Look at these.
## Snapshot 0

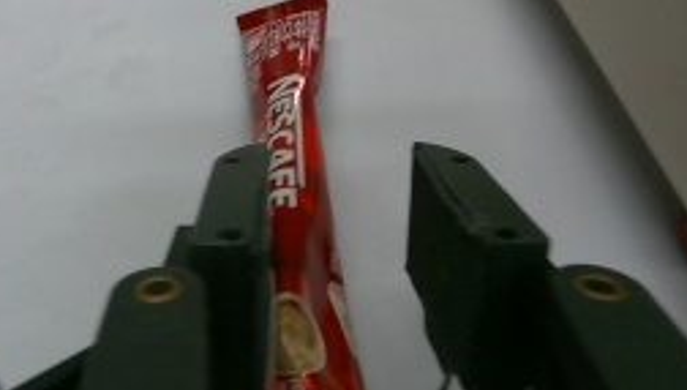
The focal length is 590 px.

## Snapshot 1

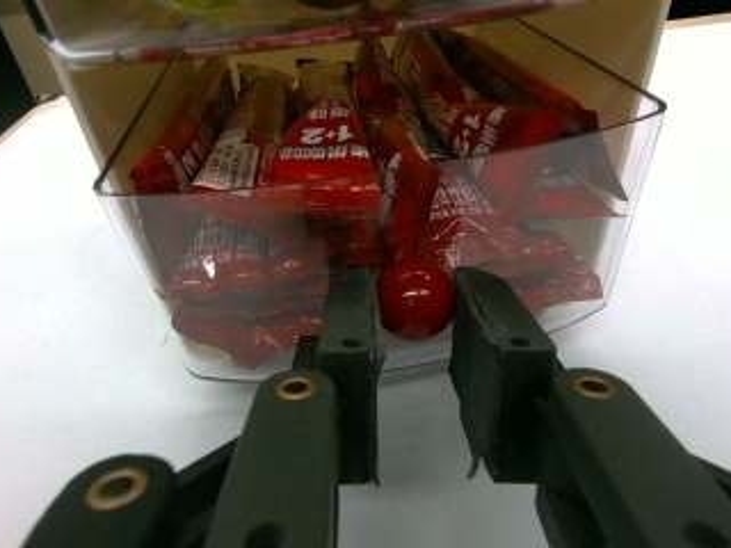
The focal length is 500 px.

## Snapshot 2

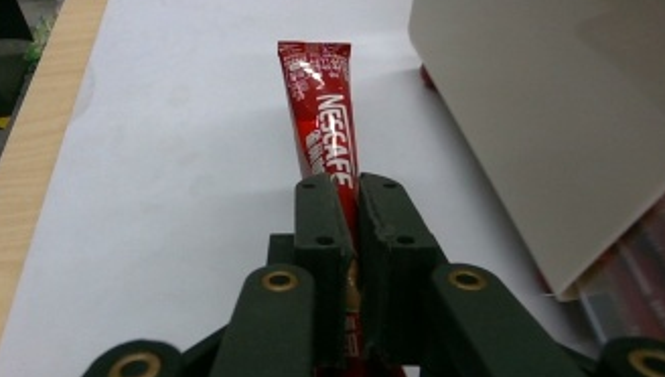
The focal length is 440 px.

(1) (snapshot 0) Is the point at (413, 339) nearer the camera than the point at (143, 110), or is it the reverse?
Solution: The point at (413, 339).
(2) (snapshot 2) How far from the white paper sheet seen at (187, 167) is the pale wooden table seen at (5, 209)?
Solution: Approximately 9 centimetres.
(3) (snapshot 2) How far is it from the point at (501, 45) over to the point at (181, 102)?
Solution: Approximately 16 centimetres.
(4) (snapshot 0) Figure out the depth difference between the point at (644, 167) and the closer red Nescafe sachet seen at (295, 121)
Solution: Approximately 3 centimetres.
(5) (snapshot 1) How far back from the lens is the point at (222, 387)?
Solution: Approximately 16 centimetres.
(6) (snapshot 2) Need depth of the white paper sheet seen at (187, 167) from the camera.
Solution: Approximately 20 centimetres.
